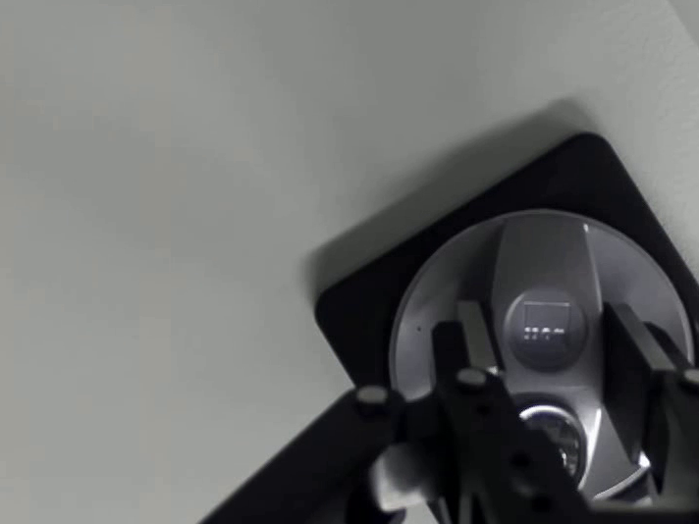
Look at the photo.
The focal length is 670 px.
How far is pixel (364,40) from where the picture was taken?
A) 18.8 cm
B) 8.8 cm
A
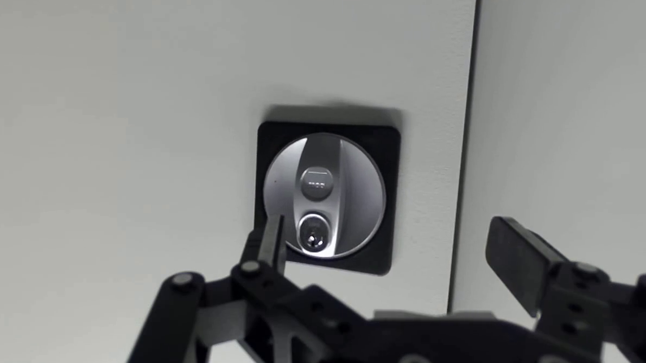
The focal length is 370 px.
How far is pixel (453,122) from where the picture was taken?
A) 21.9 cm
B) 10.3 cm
A
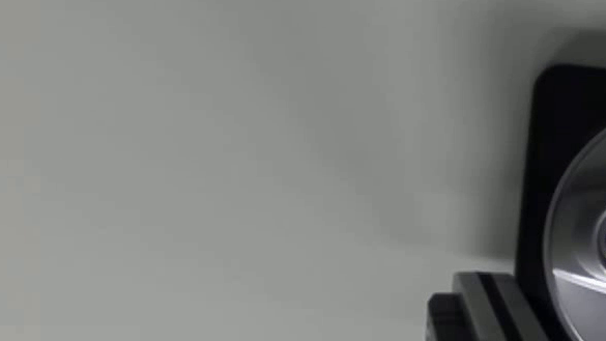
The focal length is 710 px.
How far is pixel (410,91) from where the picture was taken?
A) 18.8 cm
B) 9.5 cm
A
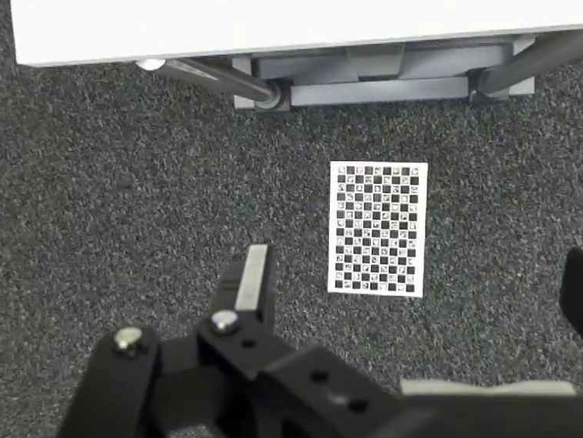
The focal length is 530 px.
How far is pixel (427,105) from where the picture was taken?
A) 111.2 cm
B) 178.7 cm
A
